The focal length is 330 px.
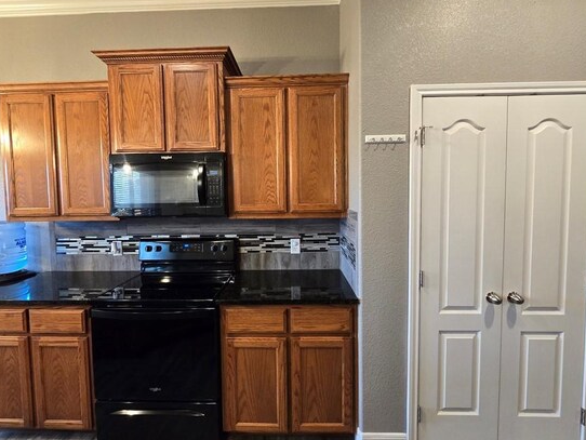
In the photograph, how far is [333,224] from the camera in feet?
8.73

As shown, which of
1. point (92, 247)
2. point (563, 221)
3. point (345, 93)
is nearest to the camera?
point (563, 221)

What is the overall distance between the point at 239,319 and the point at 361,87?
1506 millimetres

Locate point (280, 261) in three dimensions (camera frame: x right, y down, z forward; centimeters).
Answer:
(-10, 33, 267)

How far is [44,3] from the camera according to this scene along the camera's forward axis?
2541 mm

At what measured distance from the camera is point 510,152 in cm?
185

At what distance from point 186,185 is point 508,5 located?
83.8 inches

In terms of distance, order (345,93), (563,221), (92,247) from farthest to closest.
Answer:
1. (92,247)
2. (345,93)
3. (563,221)

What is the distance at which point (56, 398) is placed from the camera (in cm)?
203

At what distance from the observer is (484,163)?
186cm

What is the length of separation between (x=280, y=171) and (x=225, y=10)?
1404 mm

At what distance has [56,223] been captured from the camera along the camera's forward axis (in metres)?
2.69

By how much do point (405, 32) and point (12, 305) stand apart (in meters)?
2.80

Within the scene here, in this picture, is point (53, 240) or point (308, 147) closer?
point (308, 147)

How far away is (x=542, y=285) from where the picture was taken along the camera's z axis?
6.29 feet

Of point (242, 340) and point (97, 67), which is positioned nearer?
point (242, 340)

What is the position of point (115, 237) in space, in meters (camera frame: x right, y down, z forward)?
(-1.45, 0.14, 2.68)

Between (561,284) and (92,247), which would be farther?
(92,247)

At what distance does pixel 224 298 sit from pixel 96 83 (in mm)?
1716

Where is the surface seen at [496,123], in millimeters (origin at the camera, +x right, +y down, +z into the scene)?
(1114, -528, 1842)

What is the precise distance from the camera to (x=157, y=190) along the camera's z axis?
222 cm

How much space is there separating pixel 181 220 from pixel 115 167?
646mm

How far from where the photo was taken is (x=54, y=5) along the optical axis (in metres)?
2.55
